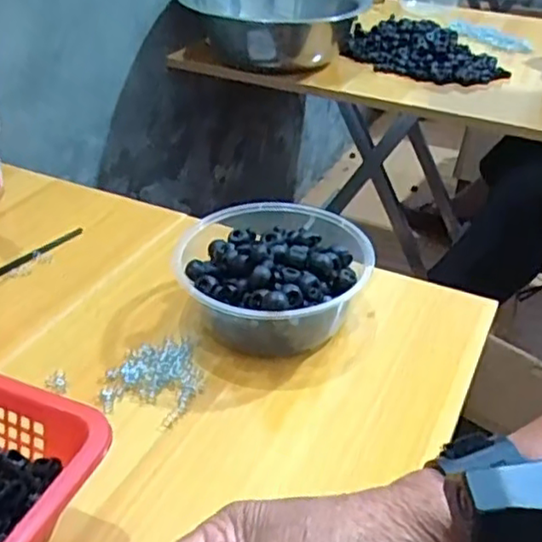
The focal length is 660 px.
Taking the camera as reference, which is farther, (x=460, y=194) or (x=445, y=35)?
(x=460, y=194)

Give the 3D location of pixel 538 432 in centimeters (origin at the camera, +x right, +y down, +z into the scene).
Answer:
(12.1, 7.3, 29.7)

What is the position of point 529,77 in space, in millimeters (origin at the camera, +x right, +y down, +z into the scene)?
(400, -298, 996)

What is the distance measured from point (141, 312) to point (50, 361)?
8.1 cm

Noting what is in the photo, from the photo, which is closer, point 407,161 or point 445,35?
point 445,35

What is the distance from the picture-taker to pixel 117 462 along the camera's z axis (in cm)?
40.2

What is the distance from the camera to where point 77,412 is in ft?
1.096

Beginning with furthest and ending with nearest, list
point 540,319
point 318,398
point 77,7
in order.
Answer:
point 540,319, point 77,7, point 318,398

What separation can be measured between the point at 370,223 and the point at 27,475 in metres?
1.303

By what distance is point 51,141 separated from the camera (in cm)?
84.0

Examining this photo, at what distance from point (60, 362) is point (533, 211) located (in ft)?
2.330

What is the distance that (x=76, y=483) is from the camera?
0.311 m

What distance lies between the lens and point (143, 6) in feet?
2.983

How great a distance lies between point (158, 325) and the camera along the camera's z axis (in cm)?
50.2

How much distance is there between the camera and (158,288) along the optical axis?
0.540m

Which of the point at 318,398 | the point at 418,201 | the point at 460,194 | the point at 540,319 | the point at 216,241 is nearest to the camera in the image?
the point at 318,398

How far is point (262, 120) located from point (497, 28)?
49.9cm

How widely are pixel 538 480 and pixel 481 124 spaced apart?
2.315 feet

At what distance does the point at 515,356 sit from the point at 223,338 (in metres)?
0.519

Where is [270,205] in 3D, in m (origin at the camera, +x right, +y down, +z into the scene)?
(0.000, -0.053, 0.532)

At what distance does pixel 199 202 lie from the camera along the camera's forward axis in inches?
46.25

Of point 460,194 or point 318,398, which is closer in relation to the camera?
point 318,398

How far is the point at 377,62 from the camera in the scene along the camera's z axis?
3.298ft
